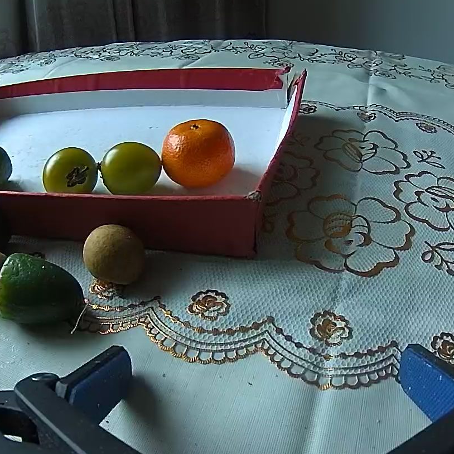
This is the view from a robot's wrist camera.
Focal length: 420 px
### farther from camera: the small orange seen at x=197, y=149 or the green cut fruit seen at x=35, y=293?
The small orange

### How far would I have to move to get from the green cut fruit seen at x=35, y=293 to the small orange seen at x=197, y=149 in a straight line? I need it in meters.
0.12 m

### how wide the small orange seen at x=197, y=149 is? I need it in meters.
0.04 m

